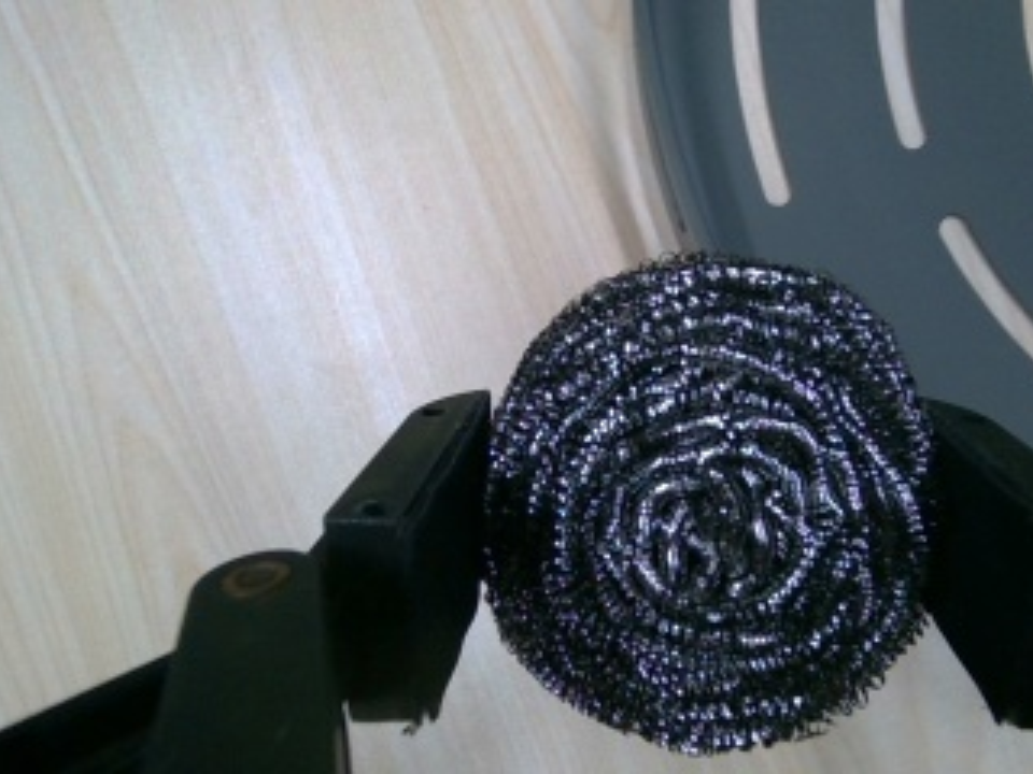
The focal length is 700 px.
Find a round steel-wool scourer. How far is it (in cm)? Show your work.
Position in the image: (711, 443)
Edges: (488, 498), (921, 511)
Apparent size = √((921 - 488)² + (511 - 498)²) = 433 px
Real size ≈ 4.6 cm
Distance from the camera = focal length · real size / apparent size = 700 · 4.6 / 433 = 7.4 cm
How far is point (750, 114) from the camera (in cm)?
19.3
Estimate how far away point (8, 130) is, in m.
0.197
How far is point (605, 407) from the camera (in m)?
0.072
